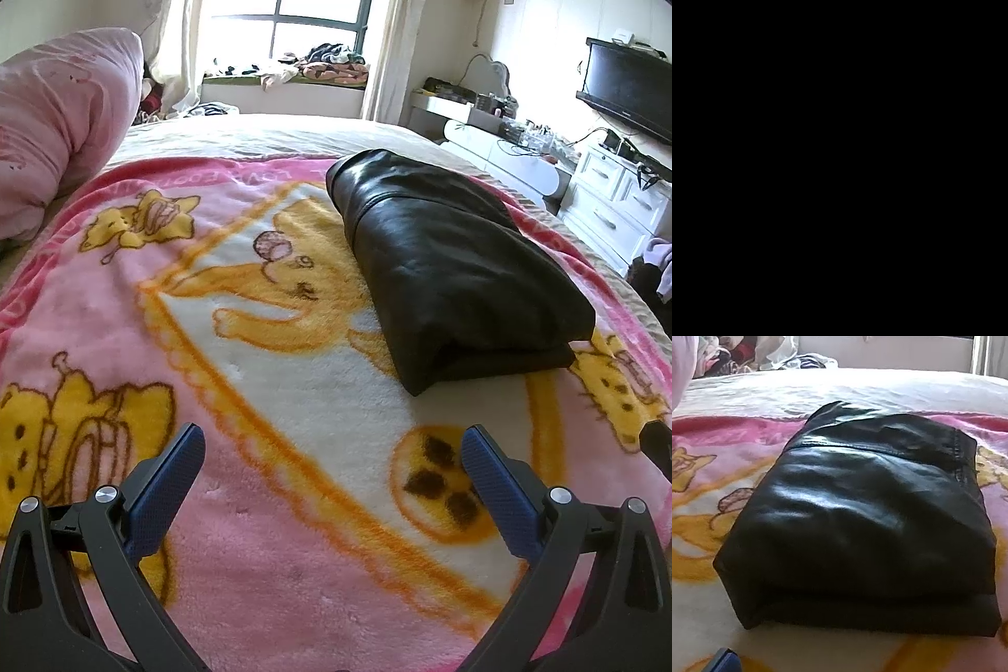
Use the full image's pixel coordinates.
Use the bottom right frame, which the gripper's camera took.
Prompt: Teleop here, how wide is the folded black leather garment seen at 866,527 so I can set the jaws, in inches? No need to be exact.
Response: 7 in

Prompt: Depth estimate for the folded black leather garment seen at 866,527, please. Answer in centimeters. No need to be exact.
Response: 24 cm

